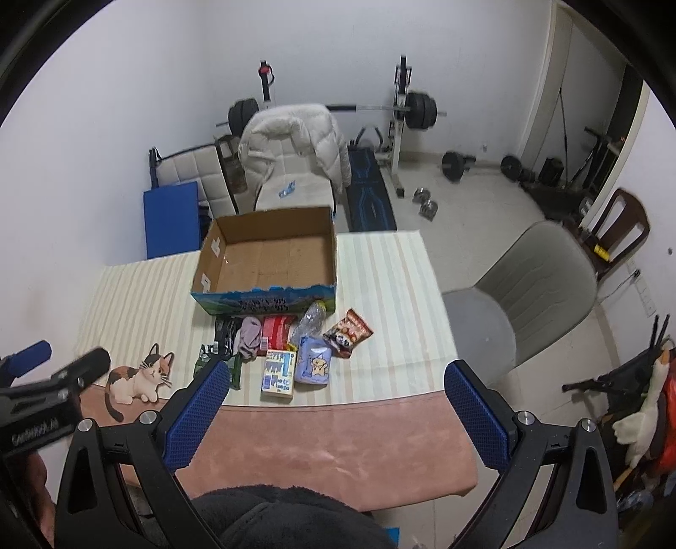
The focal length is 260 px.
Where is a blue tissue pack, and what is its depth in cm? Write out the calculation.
Location: (315, 365)
Endpoints: (310, 384), (317, 336)
Size in pixels = √((317 − 310)² + (384 − 336)²) = 49 px
True size ≈ 10.3 cm
Depth = focal length × true size / size in pixels = 260 × 10.3 / 49 = 54.7 cm
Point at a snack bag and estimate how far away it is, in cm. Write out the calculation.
Location: (349, 332)
Endpoints: (333, 348), (363, 319)
Size in pixels = √((363 − 333)² + (348 − 319)²) = 42 px
True size ≈ 9.3 cm
Depth = focal length × true size / size in pixels = 260 × 9.3 / 42 = 57.6 cm
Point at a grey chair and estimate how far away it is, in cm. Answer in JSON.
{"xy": [532, 292], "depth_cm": 75.4}
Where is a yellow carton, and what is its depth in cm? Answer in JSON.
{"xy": [279, 372], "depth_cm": 50.9}
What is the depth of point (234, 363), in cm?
53.9
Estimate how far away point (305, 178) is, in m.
1.431
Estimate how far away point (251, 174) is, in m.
1.426
